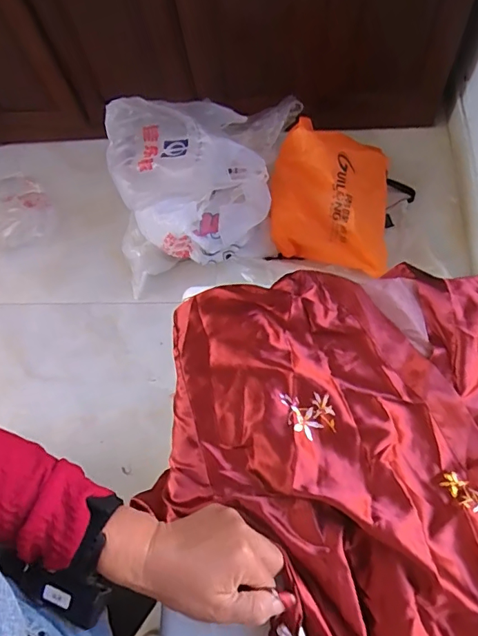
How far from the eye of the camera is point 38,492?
0.375 meters

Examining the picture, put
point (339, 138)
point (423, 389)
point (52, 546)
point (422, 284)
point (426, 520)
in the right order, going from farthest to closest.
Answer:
point (339, 138) → point (422, 284) → point (423, 389) → point (426, 520) → point (52, 546)

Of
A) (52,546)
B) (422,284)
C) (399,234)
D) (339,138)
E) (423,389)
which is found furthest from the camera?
(399,234)

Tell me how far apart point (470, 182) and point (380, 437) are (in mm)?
1318

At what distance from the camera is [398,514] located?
0.416 m

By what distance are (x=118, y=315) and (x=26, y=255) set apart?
375 mm

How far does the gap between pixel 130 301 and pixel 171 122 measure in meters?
0.529

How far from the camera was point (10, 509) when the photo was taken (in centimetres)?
36.7

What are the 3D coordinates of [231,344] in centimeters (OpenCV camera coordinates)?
(-0.8, 2.9, 51.3)

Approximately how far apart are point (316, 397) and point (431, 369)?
12.2 cm

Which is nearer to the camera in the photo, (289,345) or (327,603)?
(327,603)

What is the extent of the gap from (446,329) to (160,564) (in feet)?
1.171

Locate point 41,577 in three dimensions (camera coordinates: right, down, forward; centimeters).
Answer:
(-16.4, 21.5, 39.3)

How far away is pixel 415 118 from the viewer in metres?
1.629

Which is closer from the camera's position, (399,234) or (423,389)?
(423,389)

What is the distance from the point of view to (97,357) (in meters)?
1.404

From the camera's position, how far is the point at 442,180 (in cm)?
152.7

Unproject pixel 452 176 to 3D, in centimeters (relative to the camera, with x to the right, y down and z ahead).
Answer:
(69.0, -45.8, 152.6)

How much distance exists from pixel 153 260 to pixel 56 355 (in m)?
0.401

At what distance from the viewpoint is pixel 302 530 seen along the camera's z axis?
0.436 m

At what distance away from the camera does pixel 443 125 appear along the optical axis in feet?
5.253

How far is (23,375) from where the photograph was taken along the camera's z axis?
4.552 feet
